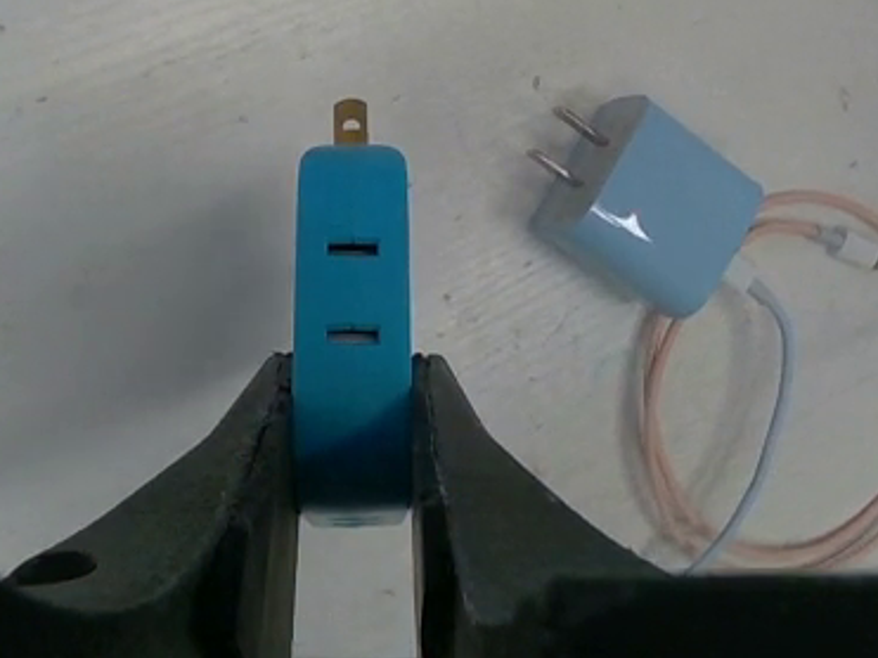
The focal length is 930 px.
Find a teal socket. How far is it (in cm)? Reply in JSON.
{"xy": [353, 292], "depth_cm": 12.8}
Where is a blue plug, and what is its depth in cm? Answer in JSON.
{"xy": [647, 209], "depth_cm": 22.6}
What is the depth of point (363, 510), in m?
0.127
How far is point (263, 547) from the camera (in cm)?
10.3
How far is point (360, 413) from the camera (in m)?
0.125
